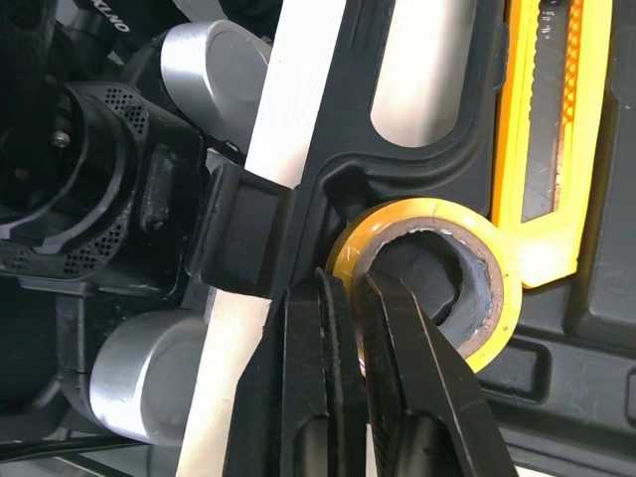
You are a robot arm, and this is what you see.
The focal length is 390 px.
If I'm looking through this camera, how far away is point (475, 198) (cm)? It's about 11.1 cm away.
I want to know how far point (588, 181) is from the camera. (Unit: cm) 10.9 cm.
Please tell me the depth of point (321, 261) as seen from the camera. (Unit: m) Point (321, 261) sits about 0.109 m away.
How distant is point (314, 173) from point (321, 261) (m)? It's about 0.025 m.
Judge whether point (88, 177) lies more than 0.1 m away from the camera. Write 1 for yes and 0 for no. 1
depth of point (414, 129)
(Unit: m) Close to 0.134 m.
